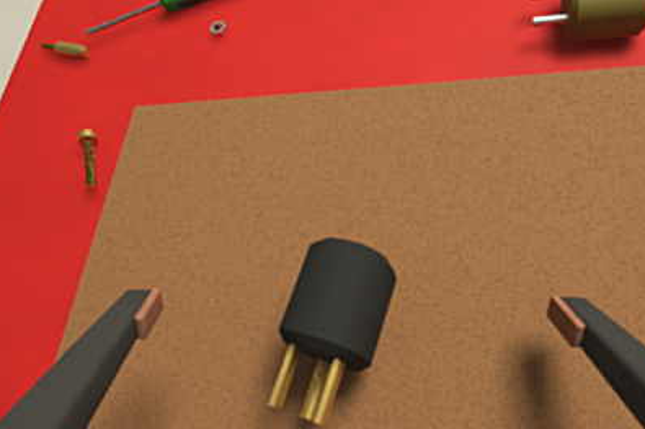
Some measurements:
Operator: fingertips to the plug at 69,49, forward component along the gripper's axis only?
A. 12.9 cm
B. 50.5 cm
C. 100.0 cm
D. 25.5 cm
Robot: D.
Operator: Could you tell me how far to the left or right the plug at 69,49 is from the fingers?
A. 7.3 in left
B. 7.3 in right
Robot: A.
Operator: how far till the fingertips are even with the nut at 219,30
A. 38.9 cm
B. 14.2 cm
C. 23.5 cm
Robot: C.
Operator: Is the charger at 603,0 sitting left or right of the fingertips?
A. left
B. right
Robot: B.
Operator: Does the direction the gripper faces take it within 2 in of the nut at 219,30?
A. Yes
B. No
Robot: B.
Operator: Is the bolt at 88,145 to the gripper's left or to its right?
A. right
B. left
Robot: B.
